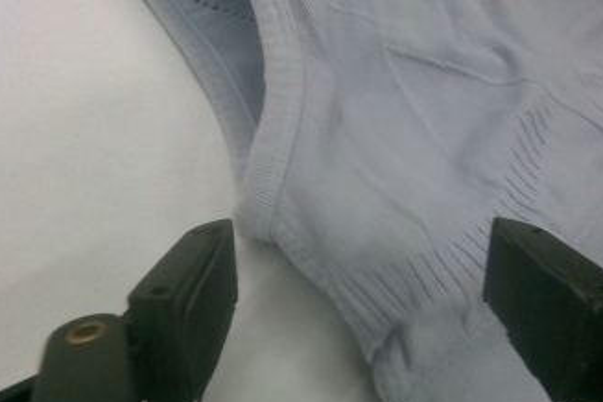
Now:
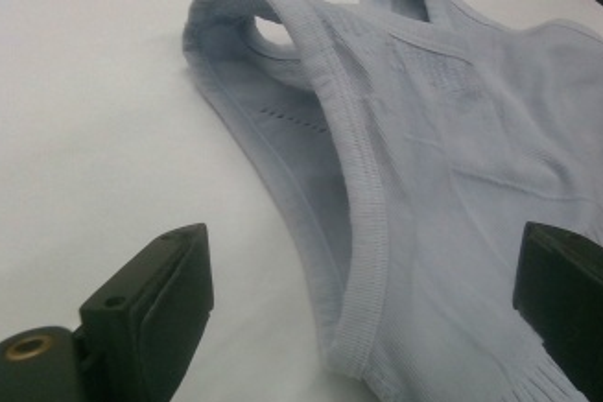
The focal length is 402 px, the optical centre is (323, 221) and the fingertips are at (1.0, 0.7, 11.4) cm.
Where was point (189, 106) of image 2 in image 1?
[122, 3]
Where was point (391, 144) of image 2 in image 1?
[315, 13]
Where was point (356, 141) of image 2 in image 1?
[277, 11]
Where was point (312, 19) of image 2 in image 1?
out of view
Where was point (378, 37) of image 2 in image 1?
out of view
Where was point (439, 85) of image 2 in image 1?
out of view
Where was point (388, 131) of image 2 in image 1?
[312, 2]
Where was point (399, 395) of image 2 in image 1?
[306, 248]
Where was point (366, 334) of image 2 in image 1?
[271, 184]
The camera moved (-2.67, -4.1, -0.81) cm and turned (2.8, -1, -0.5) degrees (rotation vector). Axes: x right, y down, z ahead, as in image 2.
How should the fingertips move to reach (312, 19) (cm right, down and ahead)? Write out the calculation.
Match in image 1: out of view, so can't triangulate
Depth by eye: about 15.4 cm
Right of the camera = (x - centre x) * depth / focal length = (312 - 323) * 15.4 / 402 = -0.4 cm
Down from the camera = (y - centre y) * depth / focal length = (19 - 221) * 15.4 / 402 = -7.7 cm
From the fingertips = (right, down, depth) - fingertips = (-0.4, -7.7, 15.4) - (1.0, 0.7, 11.4) = (-1.4, -8.4, 4.0) cm
Between the fingers? no
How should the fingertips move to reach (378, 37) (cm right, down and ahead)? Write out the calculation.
Match in image 1: out of view, so can't triangulate
Depth by eye: about 16.7 cm
Right of the camera = (x - centre x) * depth / focal length = (378 - 323) * 16.7 / 402 = 2.3 cm
Down from the camera = (y - centre y) * depth / focal length = (37 - 221) * 16.7 / 402 = -7.6 cm
From the fingertips = (right, down, depth) - fingertips = (2.3, -7.6, 16.7) - (1.0, 0.7, 11.4) = (1.3, -8.3, 5.3) cm
Between the fingers? no
